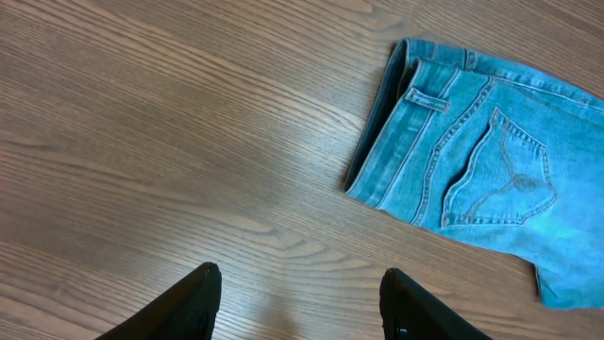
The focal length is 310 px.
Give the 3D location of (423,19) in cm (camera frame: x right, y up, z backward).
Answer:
(14.0, 17.7, -35.5)

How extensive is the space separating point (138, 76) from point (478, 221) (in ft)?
1.37

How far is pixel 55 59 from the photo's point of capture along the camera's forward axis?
32.8 cm

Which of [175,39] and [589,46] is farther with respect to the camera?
[589,46]

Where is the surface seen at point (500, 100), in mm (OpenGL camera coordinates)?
(207, 74, -319)

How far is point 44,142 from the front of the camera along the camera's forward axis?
337 millimetres

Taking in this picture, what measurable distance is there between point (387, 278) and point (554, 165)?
1.256 feet

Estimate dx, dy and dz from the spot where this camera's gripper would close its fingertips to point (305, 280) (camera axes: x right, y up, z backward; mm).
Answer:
(3, -103, -287)

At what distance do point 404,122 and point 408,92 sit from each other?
0.03 metres

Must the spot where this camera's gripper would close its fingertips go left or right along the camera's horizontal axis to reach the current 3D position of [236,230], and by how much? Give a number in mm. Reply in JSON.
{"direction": "left", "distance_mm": 79}

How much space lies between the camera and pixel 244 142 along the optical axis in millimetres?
355

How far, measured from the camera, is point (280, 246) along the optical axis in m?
0.37

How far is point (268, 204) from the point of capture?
14.42 inches

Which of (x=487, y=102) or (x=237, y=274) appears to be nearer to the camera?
(x=487, y=102)

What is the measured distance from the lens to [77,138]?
340 mm

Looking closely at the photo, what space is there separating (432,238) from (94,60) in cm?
44.7

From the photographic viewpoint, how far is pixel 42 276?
35.5 cm

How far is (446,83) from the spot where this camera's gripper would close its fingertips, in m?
0.27

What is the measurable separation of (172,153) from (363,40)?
255 millimetres

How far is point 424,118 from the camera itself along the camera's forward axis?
0.31 m

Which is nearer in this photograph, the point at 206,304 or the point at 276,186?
the point at 206,304

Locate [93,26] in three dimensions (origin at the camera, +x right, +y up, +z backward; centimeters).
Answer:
(-22.6, 15.5, -32.7)

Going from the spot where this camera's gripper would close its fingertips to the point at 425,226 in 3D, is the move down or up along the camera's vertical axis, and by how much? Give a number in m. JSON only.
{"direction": "down", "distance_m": 0.030}

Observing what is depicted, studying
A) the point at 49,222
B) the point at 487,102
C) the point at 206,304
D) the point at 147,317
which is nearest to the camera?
the point at 147,317

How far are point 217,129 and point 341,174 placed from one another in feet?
0.50

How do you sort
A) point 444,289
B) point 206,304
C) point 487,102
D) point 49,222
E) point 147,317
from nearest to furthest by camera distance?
1. point 147,317
2. point 206,304
3. point 487,102
4. point 49,222
5. point 444,289

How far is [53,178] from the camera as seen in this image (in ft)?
1.12
